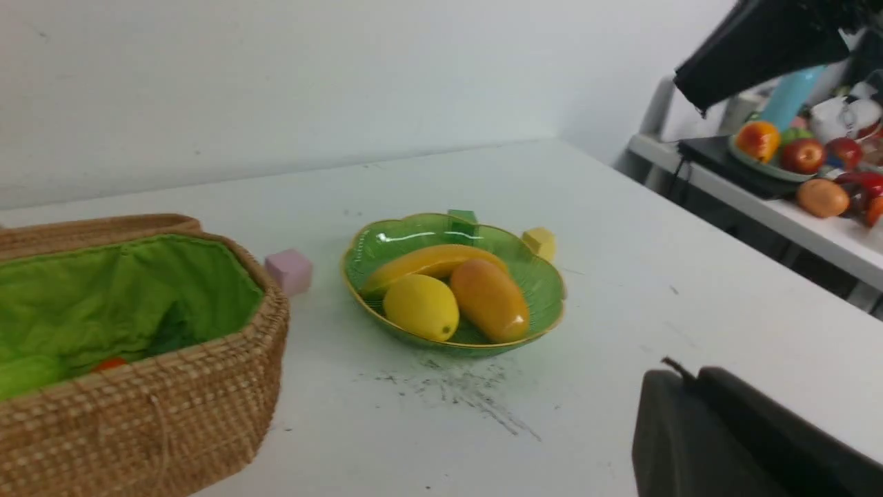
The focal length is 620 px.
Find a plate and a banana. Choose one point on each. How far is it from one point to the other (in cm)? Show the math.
Plate: pixel (388, 239), depth ≈ 73.9 cm
Banana: pixel (433, 261), depth ≈ 67.8 cm
Offset across the image ≈ 6.1 cm
Depth offset = 73.9 - 67.8 = 6.1 cm
Straight-line distance = sqrt(offset across the image^2 + depth offset^2) = sqrt(6.1^2 + 6.1^2) = 8.6 cm
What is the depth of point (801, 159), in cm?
122.5
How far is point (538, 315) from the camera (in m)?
0.655
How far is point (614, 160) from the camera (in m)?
1.408
